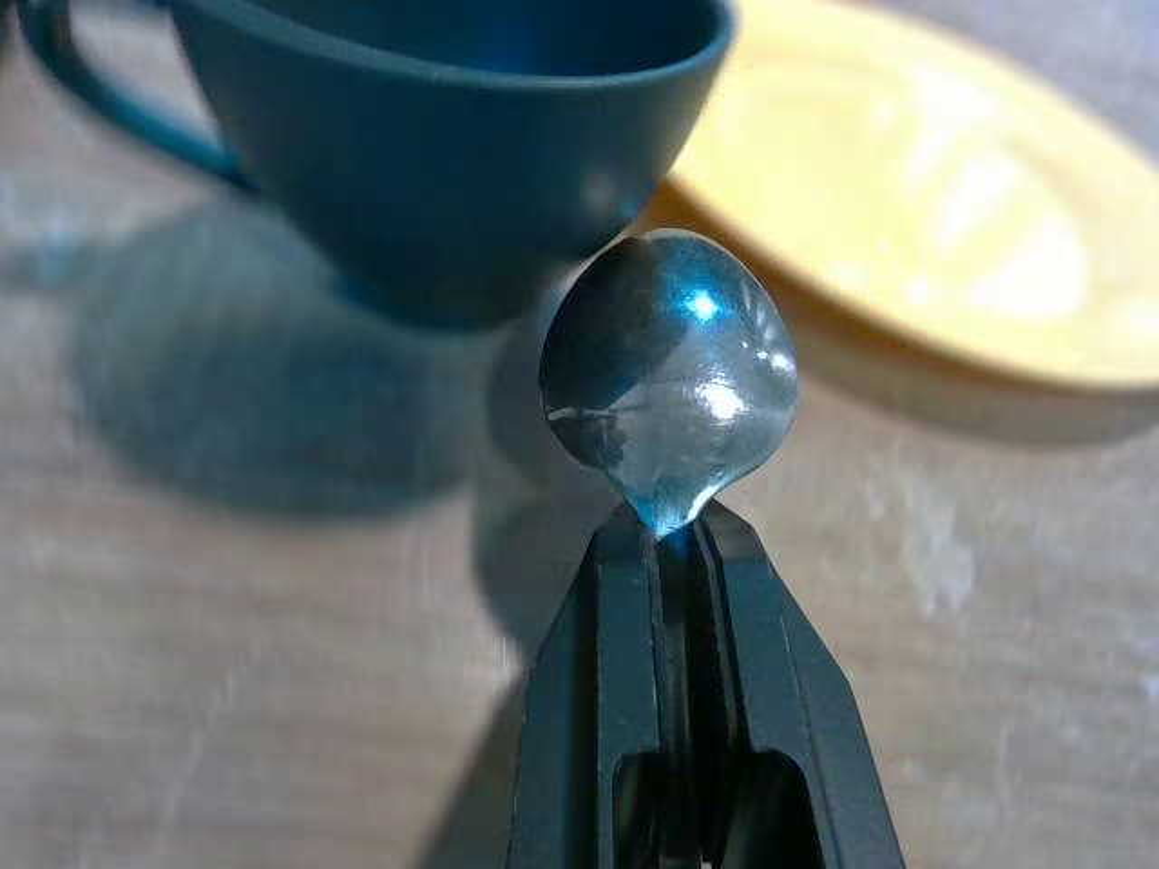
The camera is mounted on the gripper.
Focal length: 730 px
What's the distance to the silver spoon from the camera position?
4.1 in
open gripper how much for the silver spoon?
1.6 in
